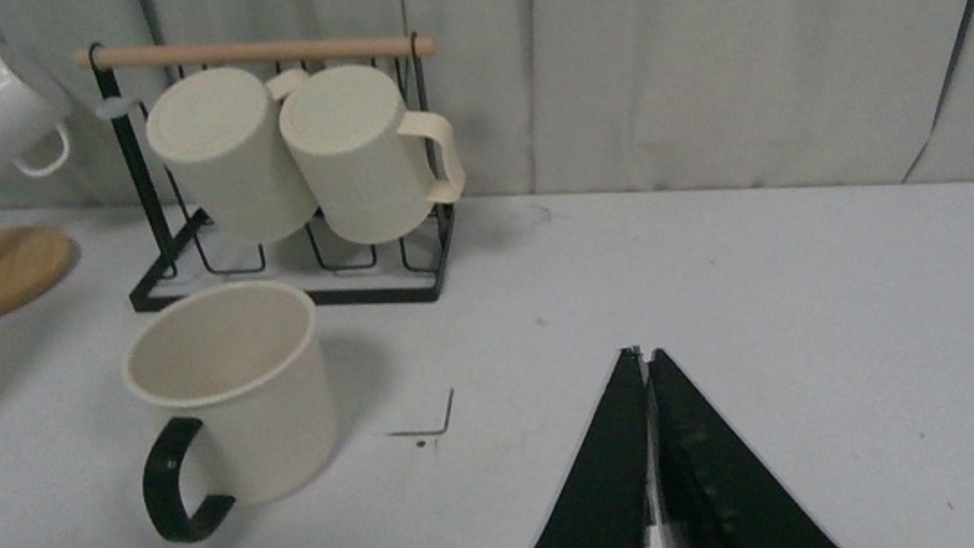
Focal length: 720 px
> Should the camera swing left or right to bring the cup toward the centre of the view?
left
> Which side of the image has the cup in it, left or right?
left
